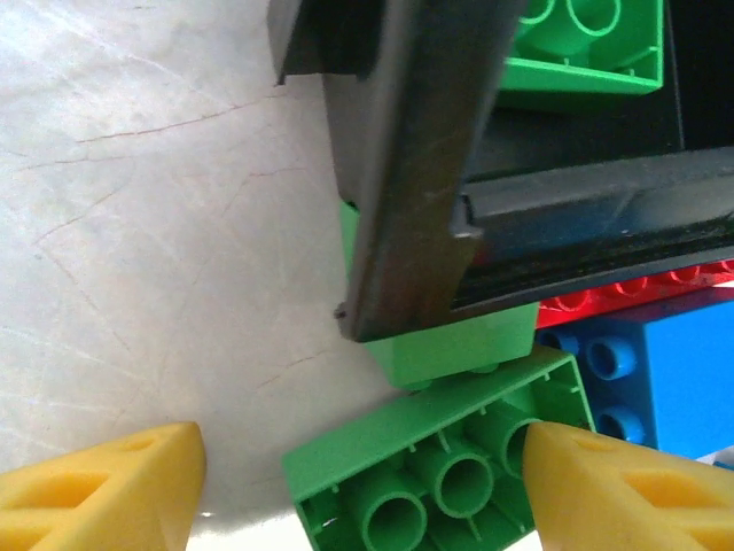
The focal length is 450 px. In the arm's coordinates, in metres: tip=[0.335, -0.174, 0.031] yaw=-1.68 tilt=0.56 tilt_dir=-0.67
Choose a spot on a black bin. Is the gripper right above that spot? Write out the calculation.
Black bin: at (412, 172)
Going straight down, the gripper lands at: (364, 447)
Error right in the image ≈ -0.011 m (measured parallel to the ground, though from here the point appears right of the landing spot)
Error up in the image ≈ 0.045 m
Image right, in the arm's axes = (cos(yaw), sin(yaw)) = (cos(-1.68), sin(-1.68)) = (-0.109, -0.994)
Image up, in the arm's axes = (-sin(yaw), cos(yaw)) = (0.994, -0.109)
Move = error right * image right + error up * image up = -0.011 * (-0.109, -0.994) + 0.045 * (0.994, -0.109) = (0.046, 0.006) m
New position = tip + move = (0.335, -0.174) + (0.046, 0.006) = (0.381, -0.168) m
Length of the move = sqrt(0.046^2 + 0.006^2) = 0.046 m
Lined up (within 0.02 m)? 0.046 >= 0.02, so no
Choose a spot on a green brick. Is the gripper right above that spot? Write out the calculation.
Green brick: at (447, 465)
Going straight down, the gripper lands at: (364, 447)
Error right in the image ≈ 0.012 m
Error up in the image ≈ -0.001 m
Image right, in the arm's axes = (cos(yaw), sin(yaw)) = (cos(-1.68), sin(-1.68)) = (-0.109, -0.994)
Image up, in the arm's axes = (-sin(yaw), cos(yaw)) = (0.994, -0.109)
Move = error right * image right + error up * image up = 0.012 * (-0.109, -0.994) + (-0.001) * (0.994, -0.109) = (-0.002, -0.012) m
New position = tip + move = (0.335, -0.174) + (-0.002, -0.012) = (0.333, -0.186) m
Length of the move = sqrt((-0.002)^2 + (-0.012)^2) = 0.012 m
Lined up (within 0.02 m)? 0.012 < 0.02, so yes
